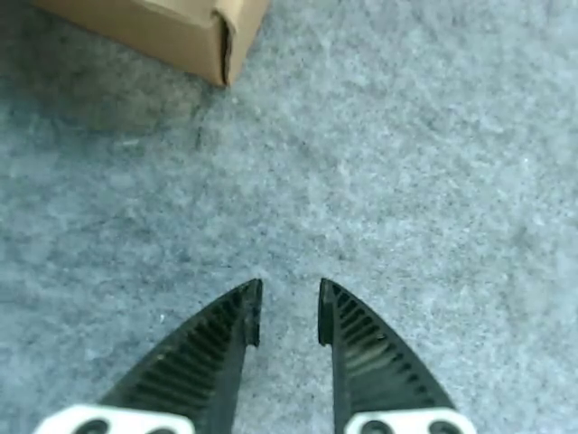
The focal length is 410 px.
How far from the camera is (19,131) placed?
127mm

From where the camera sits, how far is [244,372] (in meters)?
0.13

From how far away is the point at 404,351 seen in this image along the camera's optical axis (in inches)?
3.76

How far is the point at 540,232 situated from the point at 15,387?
0.18 m

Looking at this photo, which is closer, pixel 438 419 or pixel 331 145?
pixel 438 419

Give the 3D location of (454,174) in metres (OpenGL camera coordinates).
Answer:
(0.056, 0.015, -0.147)

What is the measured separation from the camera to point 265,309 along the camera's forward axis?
133 millimetres

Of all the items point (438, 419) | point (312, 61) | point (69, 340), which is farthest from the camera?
point (312, 61)

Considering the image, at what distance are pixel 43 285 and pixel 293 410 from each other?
3.39 inches

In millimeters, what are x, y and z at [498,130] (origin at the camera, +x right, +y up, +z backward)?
(74, 32, -151)

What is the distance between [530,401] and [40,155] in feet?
0.60

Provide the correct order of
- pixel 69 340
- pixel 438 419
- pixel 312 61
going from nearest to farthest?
pixel 438 419
pixel 69 340
pixel 312 61

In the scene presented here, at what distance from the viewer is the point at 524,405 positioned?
0.466 feet

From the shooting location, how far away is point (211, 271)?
0.13 metres

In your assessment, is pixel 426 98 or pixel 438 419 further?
pixel 426 98

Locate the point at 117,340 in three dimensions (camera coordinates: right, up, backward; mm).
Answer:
(-55, -38, -125)

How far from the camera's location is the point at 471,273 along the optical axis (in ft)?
0.47

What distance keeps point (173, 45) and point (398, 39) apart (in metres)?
0.08

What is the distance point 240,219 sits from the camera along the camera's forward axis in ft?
0.44

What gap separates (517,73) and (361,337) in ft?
0.40

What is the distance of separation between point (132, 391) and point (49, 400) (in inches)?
2.48

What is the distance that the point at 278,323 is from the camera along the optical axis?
0.13 m

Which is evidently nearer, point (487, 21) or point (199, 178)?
point (199, 178)
